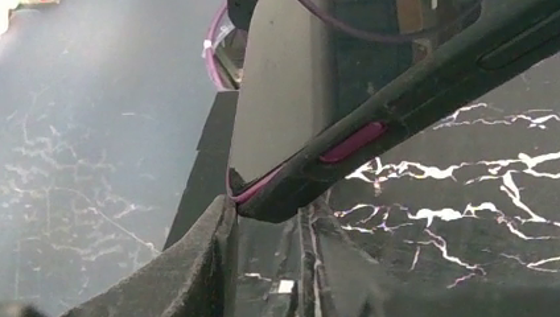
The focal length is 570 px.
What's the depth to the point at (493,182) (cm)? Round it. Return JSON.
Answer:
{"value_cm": 39}
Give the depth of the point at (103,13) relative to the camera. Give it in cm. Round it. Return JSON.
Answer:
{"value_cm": 68}
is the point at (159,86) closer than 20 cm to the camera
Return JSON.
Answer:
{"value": false}
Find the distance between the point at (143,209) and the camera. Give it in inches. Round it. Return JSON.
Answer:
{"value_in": 19}
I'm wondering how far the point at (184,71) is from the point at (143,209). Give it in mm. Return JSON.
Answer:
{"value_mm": 151}
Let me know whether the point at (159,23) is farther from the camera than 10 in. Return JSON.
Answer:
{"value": true}
